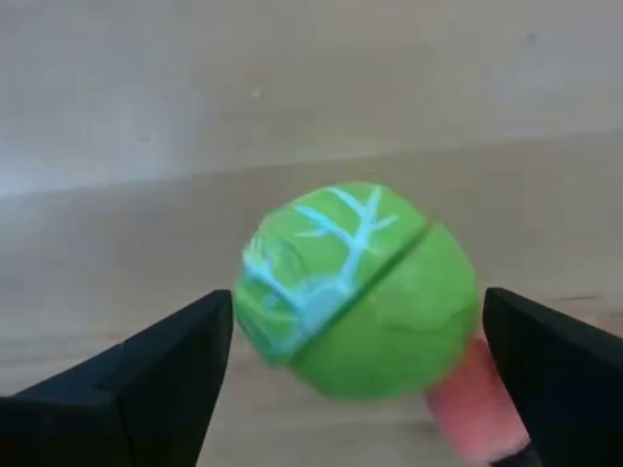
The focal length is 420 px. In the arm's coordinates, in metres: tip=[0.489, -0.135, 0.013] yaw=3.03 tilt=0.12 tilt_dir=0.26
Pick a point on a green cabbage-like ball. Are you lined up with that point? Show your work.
Green cabbage-like ball: at (357, 287)
Going straight down, the gripper lands at: (363, 305)
Error right in the picture ≈ -0.002 m
Error up in the picture ≈ 0.015 m
Picture right, in the arm's axes = (cos(yaw), sin(yaw)) = (cos(3.03), sin(3.03)) = (-0.994, 0.111)
Picture up, in the arm's axes = (-sin(yaw), cos(yaw)) = (-0.111, -0.994)
Move = error right · picture right + error up · picture up = -0.002 · (-0.994, 0.111) + 0.015 · (-0.111, -0.994) = (0.000, -0.015) m
New position = tip + move = (0.489, -0.135) + (0.000, -0.015) = (0.489, -0.150) m
Distance to move = √(0.000² + (-0.015)²) = 0.015 m
Lined up (within 0.02 m)? 0.015 < 0.02, so yes
